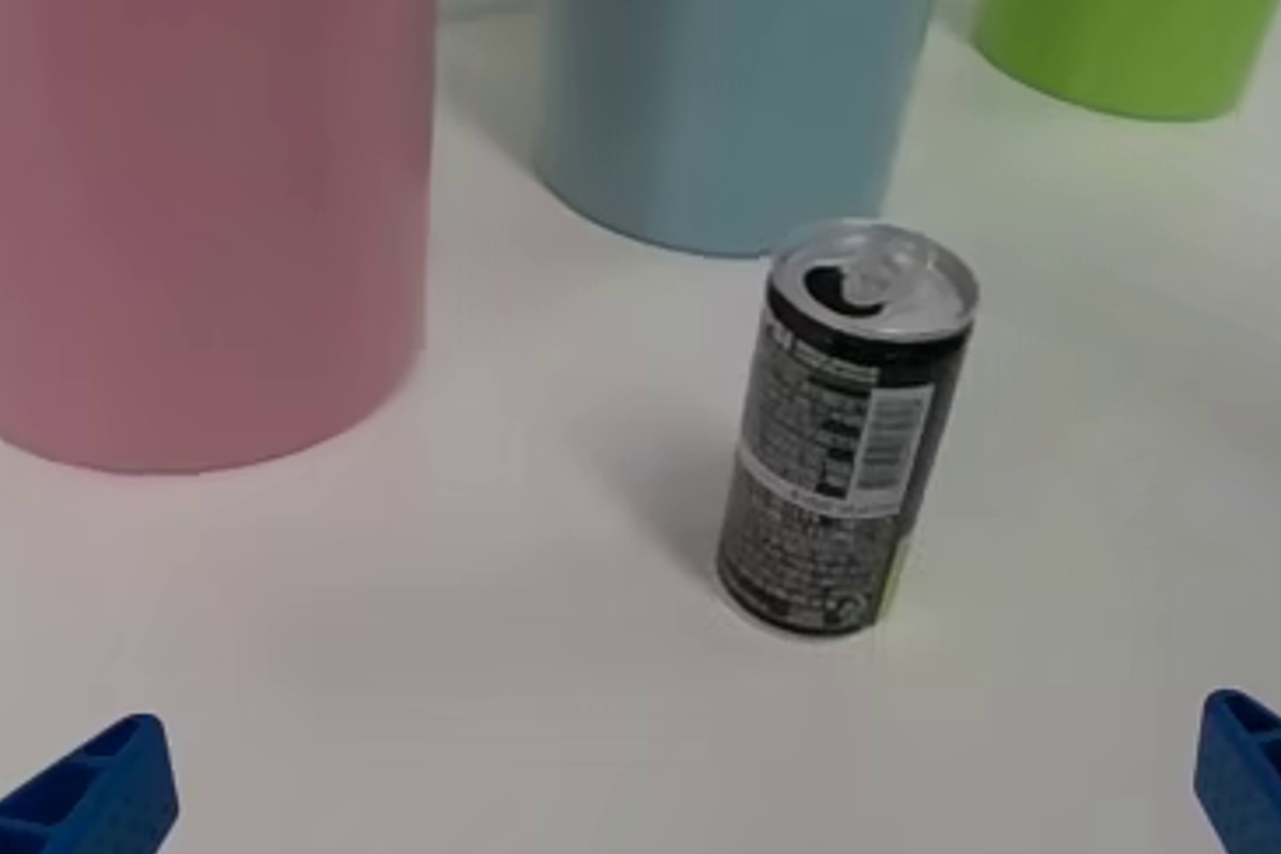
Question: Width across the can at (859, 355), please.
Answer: 5.0 centimeters

